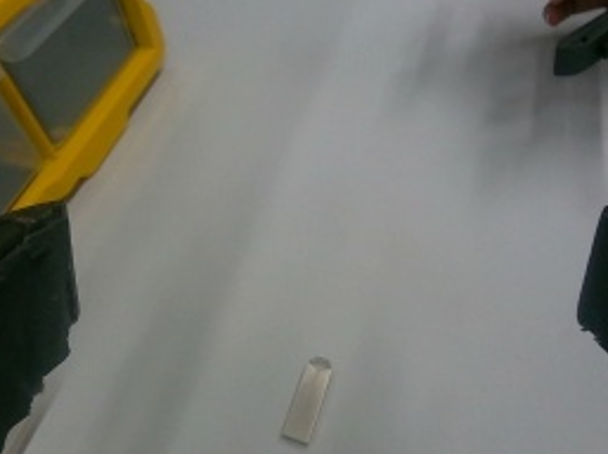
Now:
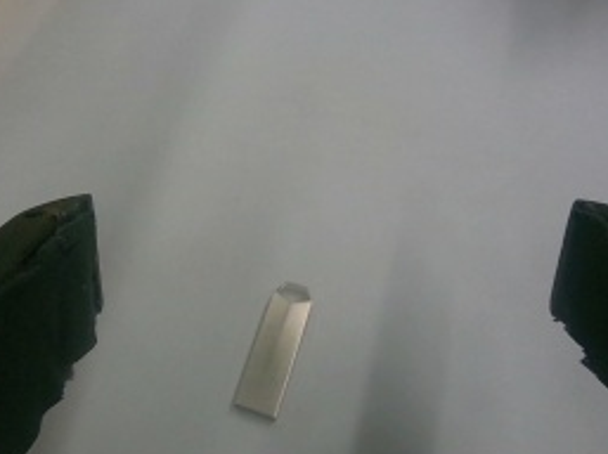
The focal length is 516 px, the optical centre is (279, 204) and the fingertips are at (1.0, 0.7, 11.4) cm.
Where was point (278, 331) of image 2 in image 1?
[311, 387]
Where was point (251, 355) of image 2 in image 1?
[293, 403]
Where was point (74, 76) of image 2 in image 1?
[173, 212]
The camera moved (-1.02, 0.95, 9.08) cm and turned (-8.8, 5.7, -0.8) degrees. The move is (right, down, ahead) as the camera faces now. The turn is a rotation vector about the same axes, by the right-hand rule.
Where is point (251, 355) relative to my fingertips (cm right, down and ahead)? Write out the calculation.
Same point in image 1: (293, 403)
Lens distortion: small
With the camera's turn undone = (293, 403) rotated by (8.8, -5.7, 0.8) degrees = (240, 317)
Parallax in y = 317 - 355 = -38 px
Pixels from centre = 317 - 204 = 113 px
Depth = (focal length * move down - pixels from centre * move ahead) / parallax = (516 * 0.95 - 113 * 9.08) / (-38) = (490.2 - 1026.04) / (-38) = -535.84 / (-38) = 14.1 cm
Right of the camera = (x - centre x) * depth / focal length = (251 - 279) * 14.1 / 516 = -0.8 cm
Down from the camera = (y - centre y) * depth / focal length = (355 - 204) * 14.1 / 516 = 4.1 cm
Offset = (right, down, depth) - fingertips = (-0.8, 4.1, 14.1) - (1.0, 0.7, 11.4) = (-1.8, 3.4, 2.7) cm
Between the fingers? no
